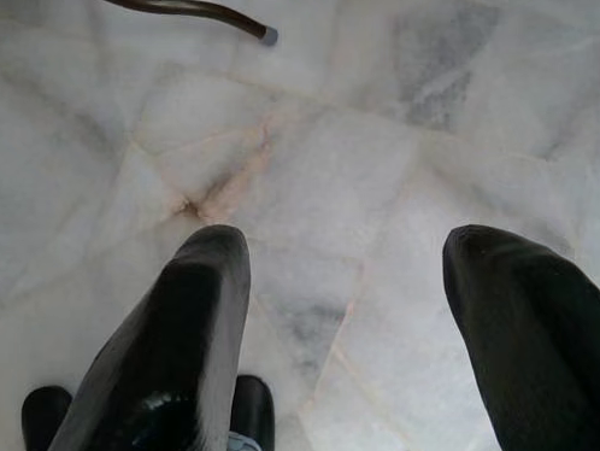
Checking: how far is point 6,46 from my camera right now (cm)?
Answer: around 79.6 cm
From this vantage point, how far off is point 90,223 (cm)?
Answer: around 68.1 cm
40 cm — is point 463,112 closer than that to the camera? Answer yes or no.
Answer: no
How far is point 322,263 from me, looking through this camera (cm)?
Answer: around 68.3 cm
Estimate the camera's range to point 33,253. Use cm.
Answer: around 66.6 cm
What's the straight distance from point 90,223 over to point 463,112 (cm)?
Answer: around 58.1 cm
